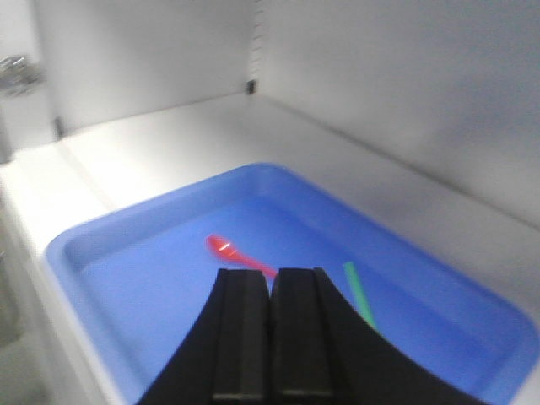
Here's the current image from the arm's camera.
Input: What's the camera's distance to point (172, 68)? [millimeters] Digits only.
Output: 666
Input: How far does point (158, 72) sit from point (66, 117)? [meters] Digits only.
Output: 0.152
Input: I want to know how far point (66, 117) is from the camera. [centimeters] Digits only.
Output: 58.9
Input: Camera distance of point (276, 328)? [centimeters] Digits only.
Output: 9.0
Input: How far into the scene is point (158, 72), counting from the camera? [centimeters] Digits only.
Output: 65.3
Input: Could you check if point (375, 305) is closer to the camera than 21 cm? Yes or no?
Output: no
